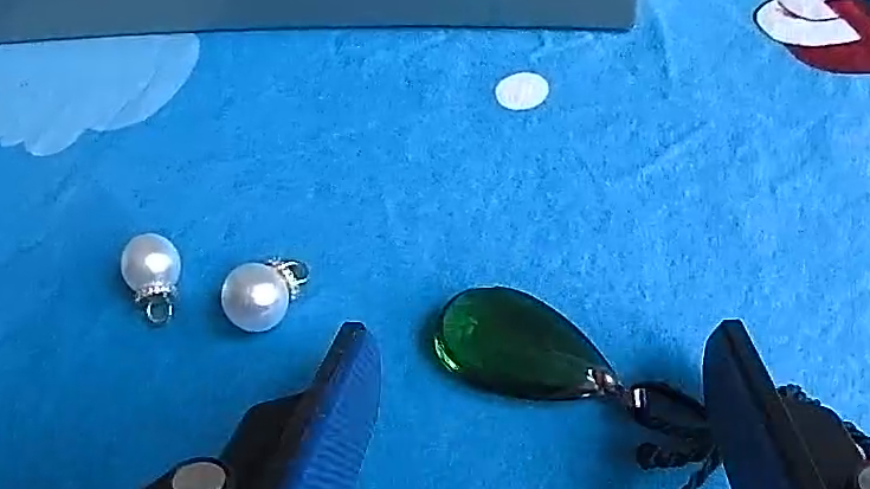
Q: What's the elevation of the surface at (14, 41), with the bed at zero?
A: 0.0 cm
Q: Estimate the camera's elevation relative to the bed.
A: 12.7 cm
